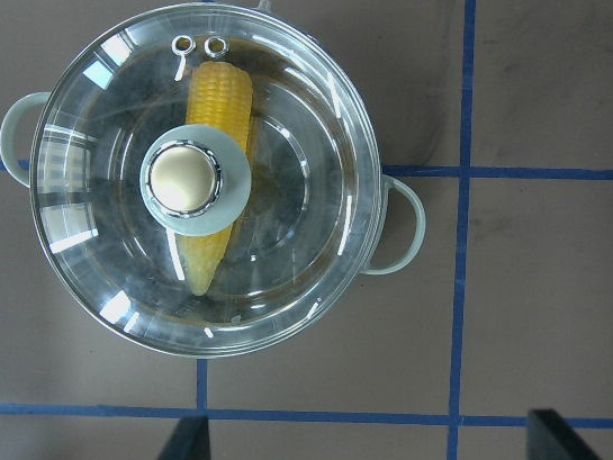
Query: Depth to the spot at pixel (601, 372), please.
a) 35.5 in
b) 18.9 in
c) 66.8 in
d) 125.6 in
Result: b) 18.9 in
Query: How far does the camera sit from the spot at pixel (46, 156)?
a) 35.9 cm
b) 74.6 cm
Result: a) 35.9 cm
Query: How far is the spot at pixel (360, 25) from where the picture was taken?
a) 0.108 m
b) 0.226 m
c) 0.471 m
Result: c) 0.471 m
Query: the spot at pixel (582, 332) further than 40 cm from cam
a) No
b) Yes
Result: b) Yes
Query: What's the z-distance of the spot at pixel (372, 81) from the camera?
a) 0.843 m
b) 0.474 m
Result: b) 0.474 m
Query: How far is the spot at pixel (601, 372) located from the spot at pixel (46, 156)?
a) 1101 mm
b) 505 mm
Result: b) 505 mm
